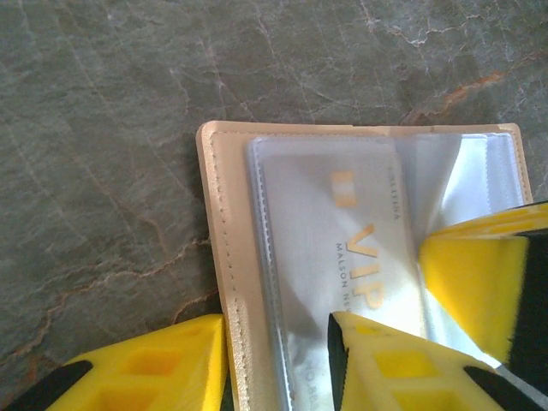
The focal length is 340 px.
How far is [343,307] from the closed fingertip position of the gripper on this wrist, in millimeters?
23

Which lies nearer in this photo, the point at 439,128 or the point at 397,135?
the point at 397,135

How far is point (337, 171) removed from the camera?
105mm

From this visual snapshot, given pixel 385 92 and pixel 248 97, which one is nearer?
pixel 248 97

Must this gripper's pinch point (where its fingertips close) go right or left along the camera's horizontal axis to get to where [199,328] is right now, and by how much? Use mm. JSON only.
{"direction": "left", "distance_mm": 18}

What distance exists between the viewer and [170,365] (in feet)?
0.223

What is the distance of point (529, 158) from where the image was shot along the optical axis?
177 mm

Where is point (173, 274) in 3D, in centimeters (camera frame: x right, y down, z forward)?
(-2.6, 1.8, 9.1)

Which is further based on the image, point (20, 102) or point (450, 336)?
point (450, 336)

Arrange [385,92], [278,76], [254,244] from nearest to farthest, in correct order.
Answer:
[254,244], [278,76], [385,92]

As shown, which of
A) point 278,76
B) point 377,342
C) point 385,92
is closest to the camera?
point 377,342

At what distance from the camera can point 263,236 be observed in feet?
0.305

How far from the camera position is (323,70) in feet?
0.398

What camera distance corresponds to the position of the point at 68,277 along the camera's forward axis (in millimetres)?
80

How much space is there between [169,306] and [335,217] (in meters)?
0.054

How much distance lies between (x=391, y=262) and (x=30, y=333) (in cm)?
10.2

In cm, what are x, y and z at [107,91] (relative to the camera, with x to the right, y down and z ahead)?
(-4.3, -3.0, 8.8)

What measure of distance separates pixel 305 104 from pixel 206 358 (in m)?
0.085

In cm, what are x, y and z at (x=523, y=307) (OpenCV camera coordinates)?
(6.3, 2.5, 8.3)

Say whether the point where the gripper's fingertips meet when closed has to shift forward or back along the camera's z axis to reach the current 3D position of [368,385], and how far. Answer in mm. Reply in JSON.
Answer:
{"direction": "back", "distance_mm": 37}

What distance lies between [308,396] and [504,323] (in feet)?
0.183

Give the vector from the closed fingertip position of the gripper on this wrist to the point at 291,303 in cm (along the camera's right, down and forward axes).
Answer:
(0.5, -0.7, 0.1)

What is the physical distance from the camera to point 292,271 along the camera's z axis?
0.095 meters

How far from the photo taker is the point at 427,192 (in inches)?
4.93

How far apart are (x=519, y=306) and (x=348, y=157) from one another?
6.0cm

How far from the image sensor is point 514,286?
8.3cm

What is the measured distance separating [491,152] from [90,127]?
0.511ft
